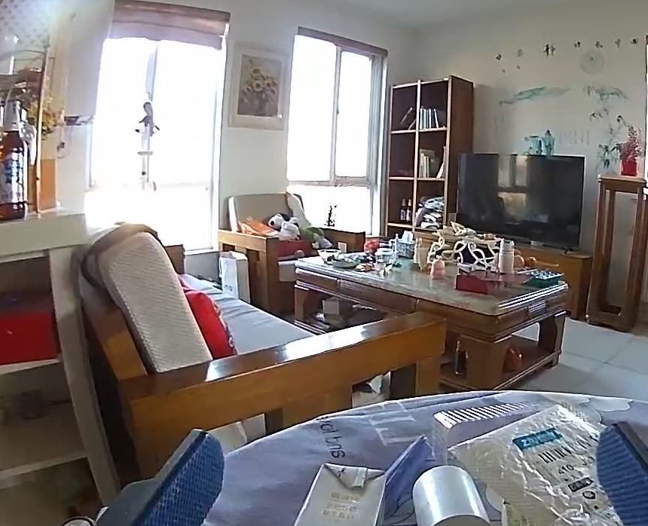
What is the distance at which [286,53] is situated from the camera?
12.721ft

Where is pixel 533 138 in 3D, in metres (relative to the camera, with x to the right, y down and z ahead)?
(1.845, -1.172, 3.823)

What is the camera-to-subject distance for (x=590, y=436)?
0.215 metres

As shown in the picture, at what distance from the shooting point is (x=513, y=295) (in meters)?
1.998

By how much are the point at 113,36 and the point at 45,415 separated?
2885mm

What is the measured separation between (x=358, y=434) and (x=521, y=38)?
4.492m

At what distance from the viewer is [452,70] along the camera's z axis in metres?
4.473

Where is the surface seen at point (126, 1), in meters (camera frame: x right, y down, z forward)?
(-1.576, -1.975, 2.909)

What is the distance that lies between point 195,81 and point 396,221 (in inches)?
98.61

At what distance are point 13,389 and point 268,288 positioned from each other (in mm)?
2109

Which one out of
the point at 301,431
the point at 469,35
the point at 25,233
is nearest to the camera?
the point at 301,431

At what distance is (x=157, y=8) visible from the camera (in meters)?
3.086

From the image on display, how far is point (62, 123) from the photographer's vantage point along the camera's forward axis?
1817 millimetres

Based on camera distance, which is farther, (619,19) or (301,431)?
(619,19)

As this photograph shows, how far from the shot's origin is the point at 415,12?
4227 mm

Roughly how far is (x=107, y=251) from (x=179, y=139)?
9.308ft

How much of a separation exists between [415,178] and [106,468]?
408.5 centimetres

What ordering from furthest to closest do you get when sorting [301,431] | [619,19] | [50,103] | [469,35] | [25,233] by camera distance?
1. [469,35]
2. [619,19]
3. [50,103]
4. [25,233]
5. [301,431]

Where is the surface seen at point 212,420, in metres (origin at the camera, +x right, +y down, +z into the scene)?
(-0.229, 0.303, 0.874)

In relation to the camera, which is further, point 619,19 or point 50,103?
point 619,19

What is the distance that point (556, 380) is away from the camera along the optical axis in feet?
6.870

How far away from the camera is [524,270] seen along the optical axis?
2.254 m

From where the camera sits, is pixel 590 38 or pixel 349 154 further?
pixel 349 154
